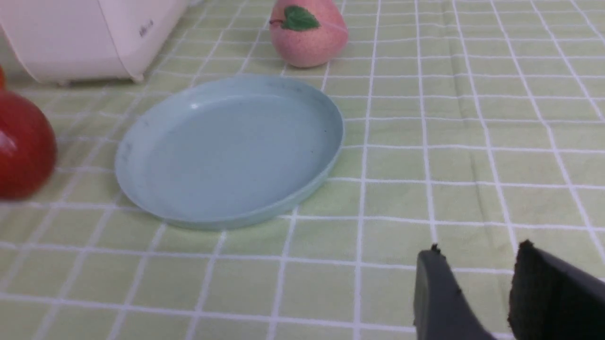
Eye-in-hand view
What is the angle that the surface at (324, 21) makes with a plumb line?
33°.
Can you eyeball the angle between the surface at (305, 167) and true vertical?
87°.
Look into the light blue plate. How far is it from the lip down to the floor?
15 mm.
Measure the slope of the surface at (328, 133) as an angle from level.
24°.
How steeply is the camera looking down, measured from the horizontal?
41°.
